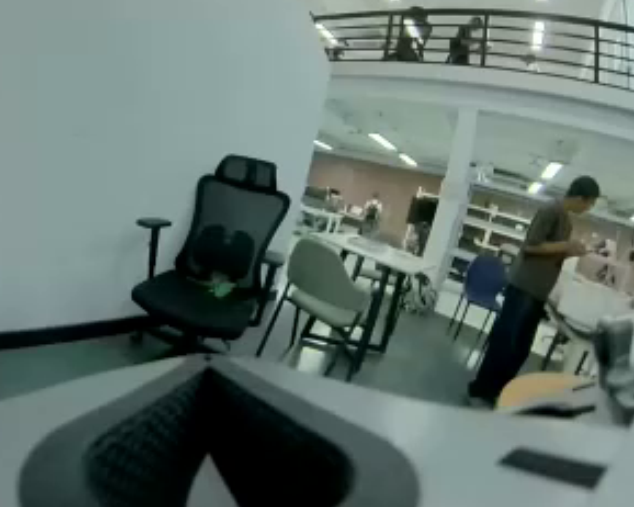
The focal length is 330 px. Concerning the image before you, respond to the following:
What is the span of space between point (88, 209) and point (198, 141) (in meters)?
0.664

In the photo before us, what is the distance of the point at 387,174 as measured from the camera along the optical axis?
465.0cm

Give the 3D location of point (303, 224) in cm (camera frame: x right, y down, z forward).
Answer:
(-17.8, -40.2, 476.7)

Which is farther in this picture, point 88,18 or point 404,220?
point 404,220

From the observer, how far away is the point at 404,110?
4.042 metres

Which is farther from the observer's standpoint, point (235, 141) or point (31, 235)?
point (235, 141)

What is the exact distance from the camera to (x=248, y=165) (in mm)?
1699

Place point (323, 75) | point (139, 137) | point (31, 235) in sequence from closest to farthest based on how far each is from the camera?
point (31, 235) < point (139, 137) < point (323, 75)

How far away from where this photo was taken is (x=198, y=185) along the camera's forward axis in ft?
5.450

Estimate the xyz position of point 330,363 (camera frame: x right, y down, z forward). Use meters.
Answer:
(0.100, 0.707, 2.189)

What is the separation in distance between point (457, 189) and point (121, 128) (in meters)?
3.559

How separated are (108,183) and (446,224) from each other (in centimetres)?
354.4

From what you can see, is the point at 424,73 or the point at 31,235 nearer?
the point at 31,235

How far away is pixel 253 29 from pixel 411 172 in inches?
136.27

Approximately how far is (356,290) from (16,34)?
1807 mm

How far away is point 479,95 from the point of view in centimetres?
346.0

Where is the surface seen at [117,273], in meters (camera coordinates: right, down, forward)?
(-0.958, 0.126, 1.428)

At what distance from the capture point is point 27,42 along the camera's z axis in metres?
0.698

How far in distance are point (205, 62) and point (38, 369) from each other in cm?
167.4

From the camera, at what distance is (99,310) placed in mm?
1419

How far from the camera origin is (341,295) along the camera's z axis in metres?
1.726

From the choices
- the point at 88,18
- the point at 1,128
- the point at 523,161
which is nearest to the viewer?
the point at 1,128

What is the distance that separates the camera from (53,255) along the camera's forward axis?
1114mm
